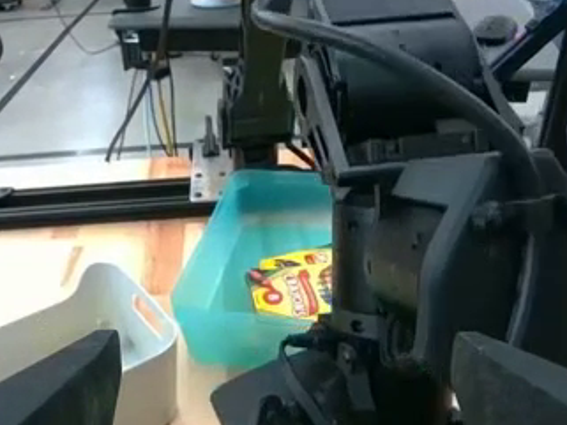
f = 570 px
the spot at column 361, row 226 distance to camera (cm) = 23.9
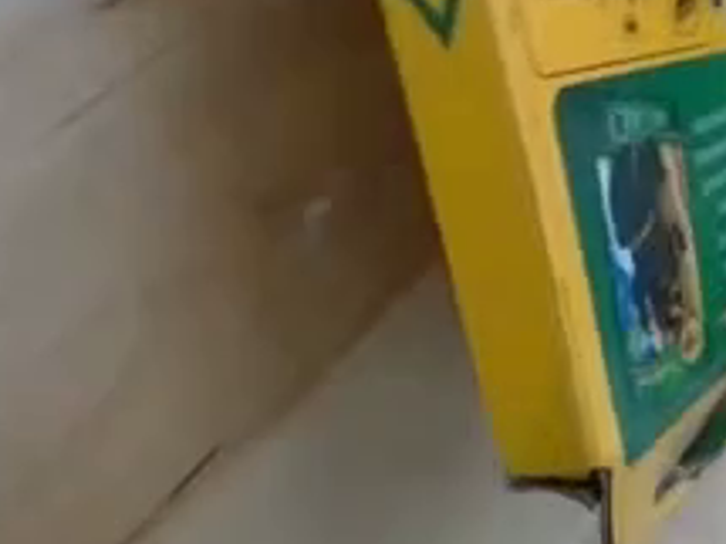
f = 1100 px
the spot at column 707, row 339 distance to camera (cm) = 10.6
